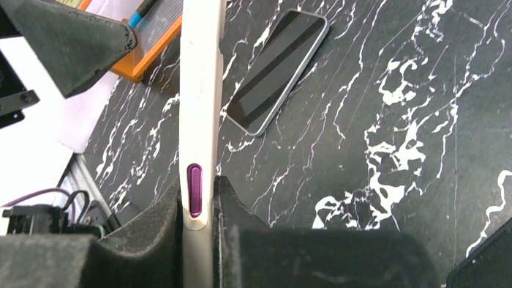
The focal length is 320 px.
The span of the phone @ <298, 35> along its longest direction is fifteen centimetres.
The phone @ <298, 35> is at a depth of thirty-five centimetres.
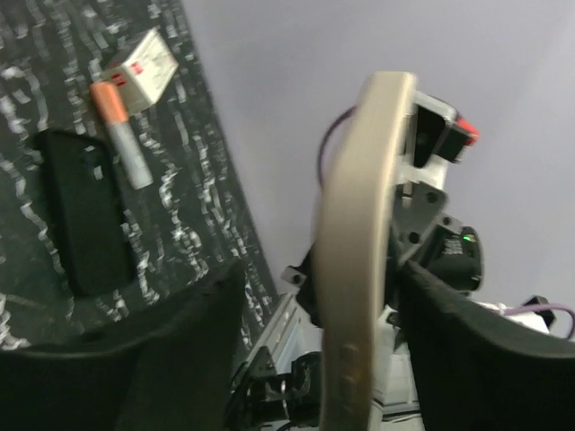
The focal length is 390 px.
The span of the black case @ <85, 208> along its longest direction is fifteen centimetres.
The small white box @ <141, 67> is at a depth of forty-five centimetres.
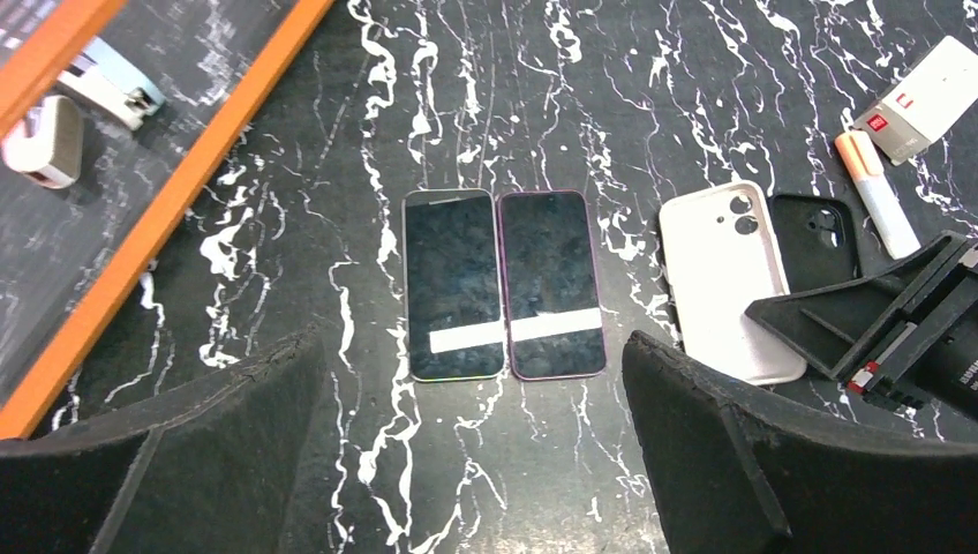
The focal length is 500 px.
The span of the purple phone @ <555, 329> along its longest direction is fifteen centimetres.
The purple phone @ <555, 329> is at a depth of thirty-eight centimetres.
